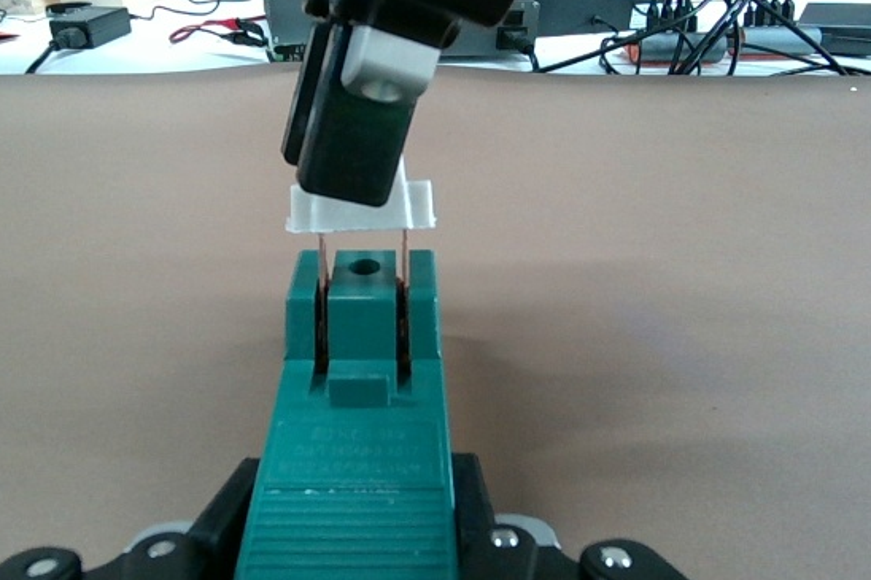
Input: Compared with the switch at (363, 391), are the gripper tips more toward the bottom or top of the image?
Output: bottom
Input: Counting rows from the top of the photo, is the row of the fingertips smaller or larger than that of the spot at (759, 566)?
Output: smaller
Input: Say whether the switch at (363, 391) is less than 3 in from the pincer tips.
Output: yes
